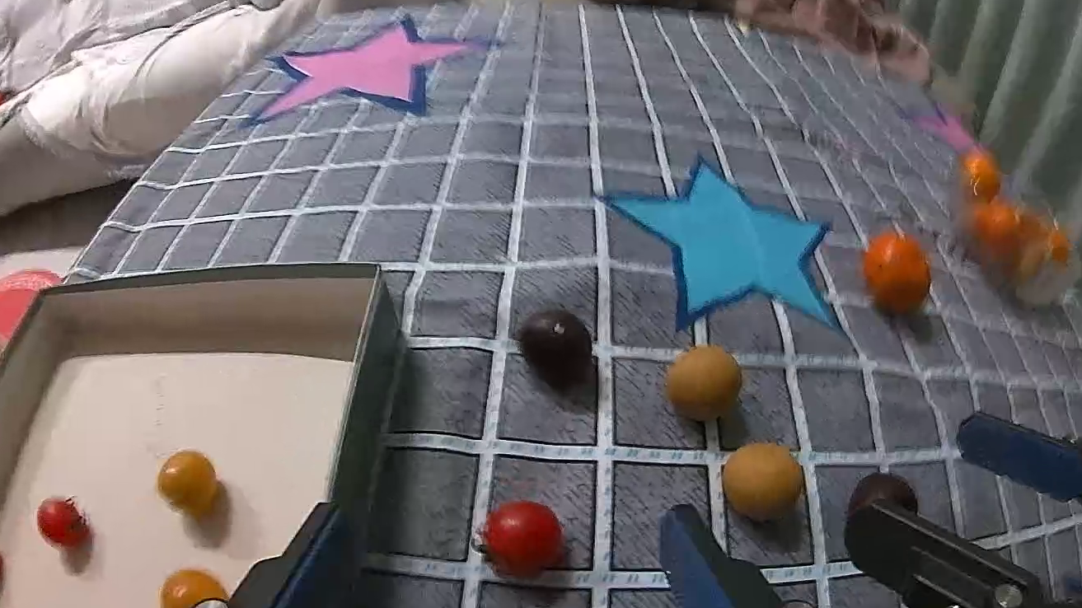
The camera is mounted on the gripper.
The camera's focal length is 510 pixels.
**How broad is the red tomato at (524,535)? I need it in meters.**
0.023 meters, roughly.

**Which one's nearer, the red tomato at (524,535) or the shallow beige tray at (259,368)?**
The red tomato sits closer.

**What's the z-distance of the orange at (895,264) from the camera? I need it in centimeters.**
Close to 18.2 centimeters.

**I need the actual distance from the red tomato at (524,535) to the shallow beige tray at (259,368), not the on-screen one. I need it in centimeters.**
It's about 12.7 centimeters.

